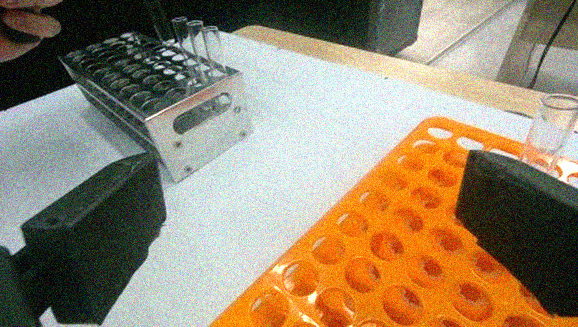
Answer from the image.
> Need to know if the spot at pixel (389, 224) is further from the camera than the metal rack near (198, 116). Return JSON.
{"value": false}
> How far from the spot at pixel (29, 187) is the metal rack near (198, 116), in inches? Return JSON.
{"value_in": 7.7}
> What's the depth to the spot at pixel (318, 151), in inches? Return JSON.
{"value_in": 11.8}
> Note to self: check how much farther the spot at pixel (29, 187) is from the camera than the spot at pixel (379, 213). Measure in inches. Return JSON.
{"value_in": 4.9}
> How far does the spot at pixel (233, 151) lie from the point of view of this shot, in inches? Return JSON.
{"value_in": 12.3}
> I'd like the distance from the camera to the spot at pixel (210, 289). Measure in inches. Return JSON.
{"value_in": 8.0}
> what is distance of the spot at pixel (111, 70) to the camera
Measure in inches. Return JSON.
{"value_in": 12.5}
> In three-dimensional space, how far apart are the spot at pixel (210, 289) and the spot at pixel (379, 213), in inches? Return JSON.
{"value_in": 4.9}
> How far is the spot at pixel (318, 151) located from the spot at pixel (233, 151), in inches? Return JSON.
{"value_in": 3.5}
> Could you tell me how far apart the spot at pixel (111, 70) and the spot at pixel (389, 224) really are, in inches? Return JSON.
{"value_in": 12.6}
